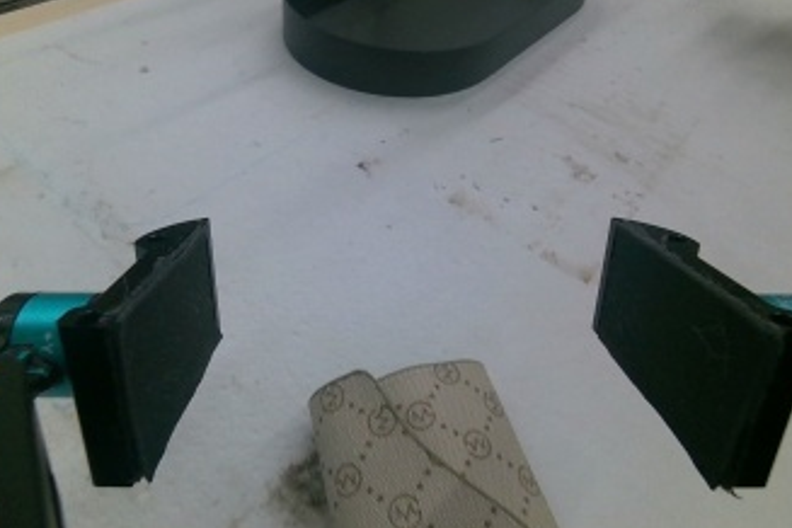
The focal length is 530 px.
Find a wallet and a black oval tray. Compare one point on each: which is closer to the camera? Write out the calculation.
Wallet: at (427, 456), depth ≈ 14.3 cm
Black oval tray: at (442, 15), depth ≈ 39.1 cm
Depths: 14.3 < 39.1
Closer: wallet
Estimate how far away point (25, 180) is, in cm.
24.7
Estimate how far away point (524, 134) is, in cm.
30.1
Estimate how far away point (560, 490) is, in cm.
17.1
